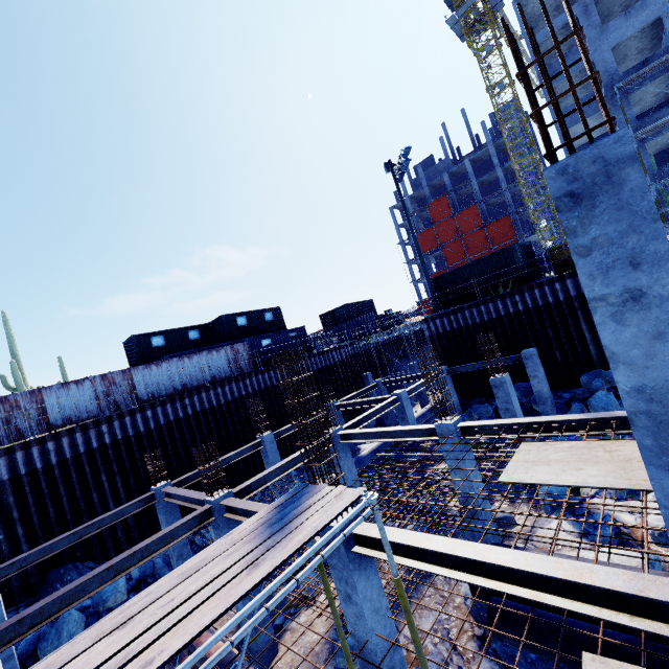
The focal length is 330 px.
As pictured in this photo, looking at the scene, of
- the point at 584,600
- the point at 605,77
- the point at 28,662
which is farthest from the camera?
the point at 605,77

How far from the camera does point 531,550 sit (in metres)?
7.79

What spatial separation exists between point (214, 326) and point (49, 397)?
12.8 m

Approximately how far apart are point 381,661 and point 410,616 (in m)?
2.31

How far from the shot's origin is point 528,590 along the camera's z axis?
4.09m

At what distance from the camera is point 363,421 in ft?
48.1

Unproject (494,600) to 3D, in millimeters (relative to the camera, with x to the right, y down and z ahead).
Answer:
(3255, 5396, 6785)

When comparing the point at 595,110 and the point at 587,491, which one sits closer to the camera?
the point at 587,491

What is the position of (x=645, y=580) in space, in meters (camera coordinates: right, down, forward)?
(3.13, 2.48, 3.37)

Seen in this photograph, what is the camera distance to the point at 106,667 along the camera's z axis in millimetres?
2576

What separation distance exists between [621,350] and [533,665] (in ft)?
25.0

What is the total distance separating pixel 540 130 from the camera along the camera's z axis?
307cm

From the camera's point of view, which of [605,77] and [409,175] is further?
[409,175]

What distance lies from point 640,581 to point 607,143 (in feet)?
13.8

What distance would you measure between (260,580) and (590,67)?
5.29 meters

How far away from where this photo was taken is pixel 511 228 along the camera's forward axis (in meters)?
52.1

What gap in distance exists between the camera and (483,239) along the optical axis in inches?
2168

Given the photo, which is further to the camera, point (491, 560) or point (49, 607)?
point (49, 607)

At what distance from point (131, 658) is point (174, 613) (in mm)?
409

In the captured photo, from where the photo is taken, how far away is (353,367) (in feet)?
116

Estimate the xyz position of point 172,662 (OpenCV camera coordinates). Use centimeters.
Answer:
(-468, 950, 970)

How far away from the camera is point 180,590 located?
3.30 meters

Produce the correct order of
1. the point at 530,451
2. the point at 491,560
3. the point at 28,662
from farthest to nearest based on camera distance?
the point at 28,662 → the point at 530,451 → the point at 491,560
